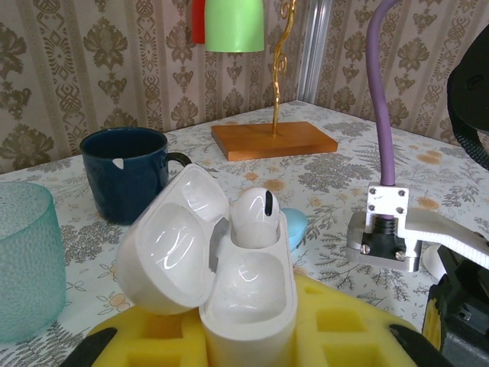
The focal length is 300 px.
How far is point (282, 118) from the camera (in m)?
0.71
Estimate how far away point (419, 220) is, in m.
0.17
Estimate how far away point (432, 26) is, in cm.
64.0
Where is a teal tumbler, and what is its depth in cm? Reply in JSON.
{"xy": [33, 271], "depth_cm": 19.0}
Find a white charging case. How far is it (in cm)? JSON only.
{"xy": [180, 263], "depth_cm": 6.2}
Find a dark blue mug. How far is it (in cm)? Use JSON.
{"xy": [126, 160], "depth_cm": 28.8}
